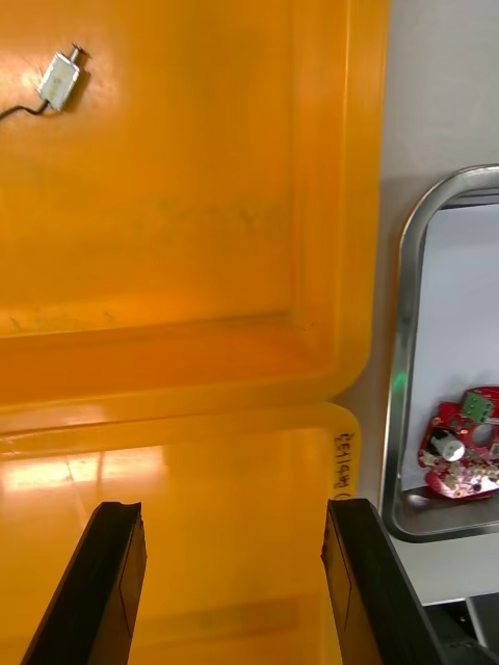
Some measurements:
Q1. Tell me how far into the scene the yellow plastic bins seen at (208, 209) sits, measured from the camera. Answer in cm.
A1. ~21.8cm.

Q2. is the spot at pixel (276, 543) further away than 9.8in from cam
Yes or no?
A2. Yes.

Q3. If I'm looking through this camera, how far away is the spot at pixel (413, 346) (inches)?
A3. ~10.1in.

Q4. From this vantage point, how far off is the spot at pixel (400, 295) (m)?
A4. ~0.218m.

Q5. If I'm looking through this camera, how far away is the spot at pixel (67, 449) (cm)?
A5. ~19.1cm.

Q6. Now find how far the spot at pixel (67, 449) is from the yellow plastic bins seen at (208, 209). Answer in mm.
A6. ~139mm.

